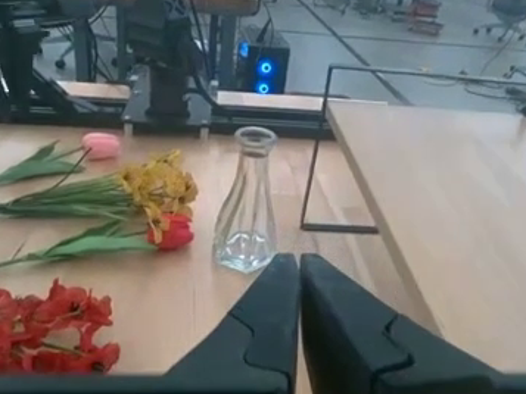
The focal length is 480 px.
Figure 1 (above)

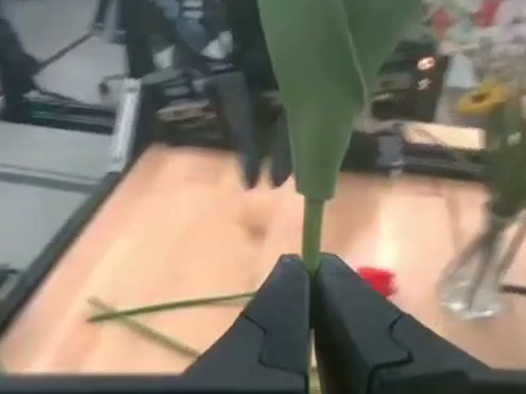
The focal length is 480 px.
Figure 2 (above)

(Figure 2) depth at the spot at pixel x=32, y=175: 209.0 centimeters
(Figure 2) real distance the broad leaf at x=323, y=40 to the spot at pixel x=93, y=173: 216.8 centimeters
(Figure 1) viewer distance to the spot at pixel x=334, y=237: 51.4 centimeters
